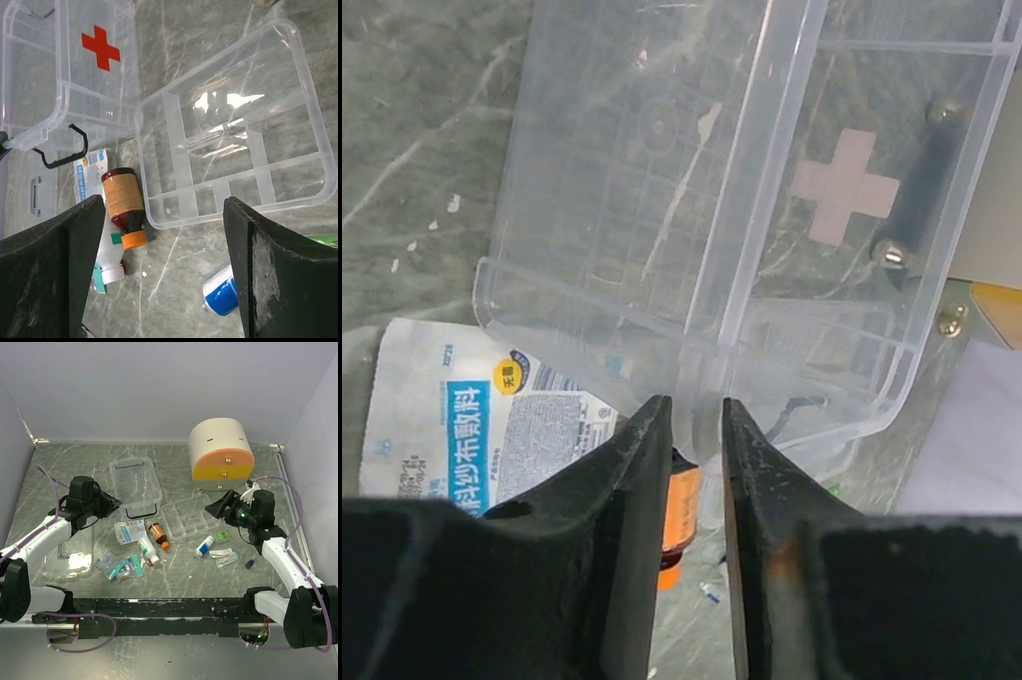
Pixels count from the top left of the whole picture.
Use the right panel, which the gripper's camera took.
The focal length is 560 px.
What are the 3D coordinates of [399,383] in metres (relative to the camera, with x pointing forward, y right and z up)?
(0.201, -0.099, -0.015)

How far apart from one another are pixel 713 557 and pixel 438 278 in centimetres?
30.6

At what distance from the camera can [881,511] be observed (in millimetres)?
696

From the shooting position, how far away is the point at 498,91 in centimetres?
20.8

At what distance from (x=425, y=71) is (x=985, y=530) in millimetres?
214

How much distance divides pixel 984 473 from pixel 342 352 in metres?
0.774

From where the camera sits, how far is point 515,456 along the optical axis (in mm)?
243

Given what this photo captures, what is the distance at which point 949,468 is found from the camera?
759mm

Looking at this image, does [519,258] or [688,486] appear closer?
[519,258]

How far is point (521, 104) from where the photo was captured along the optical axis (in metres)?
0.215

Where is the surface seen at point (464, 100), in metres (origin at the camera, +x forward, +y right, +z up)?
(0.201, -0.077, 0.084)

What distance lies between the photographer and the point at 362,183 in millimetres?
188

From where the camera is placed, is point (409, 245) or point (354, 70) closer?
point (354, 70)

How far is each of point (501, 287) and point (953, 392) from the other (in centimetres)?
73.9

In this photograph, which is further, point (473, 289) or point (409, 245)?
point (473, 289)

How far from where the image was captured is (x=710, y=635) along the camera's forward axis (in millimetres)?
464

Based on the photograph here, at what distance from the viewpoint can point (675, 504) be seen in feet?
0.958
